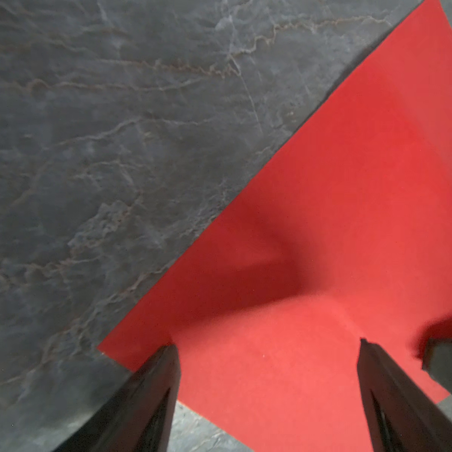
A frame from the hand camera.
Figure out the distance from the fingertips to the diamond sheet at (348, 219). Measure in cm.
6.9 centimeters away.

